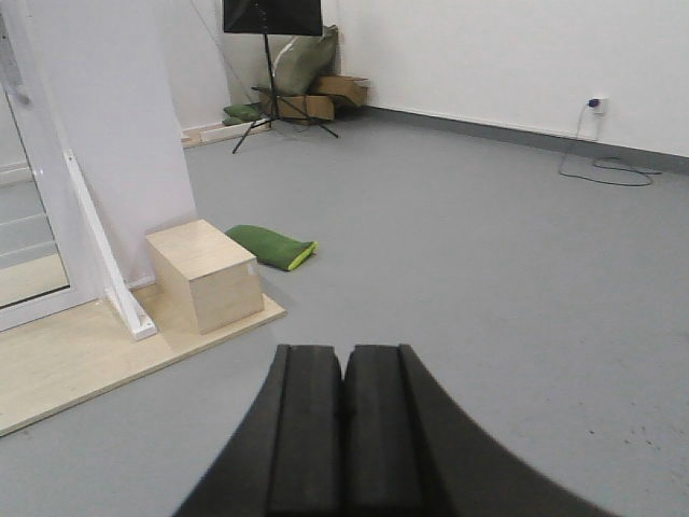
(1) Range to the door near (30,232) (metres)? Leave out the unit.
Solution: 1.88
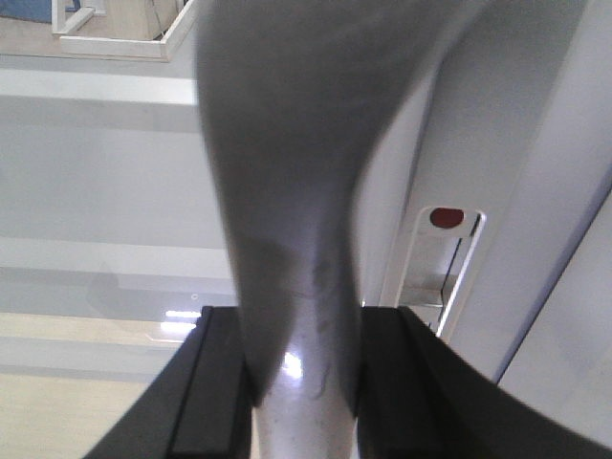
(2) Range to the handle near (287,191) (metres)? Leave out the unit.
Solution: 0.06
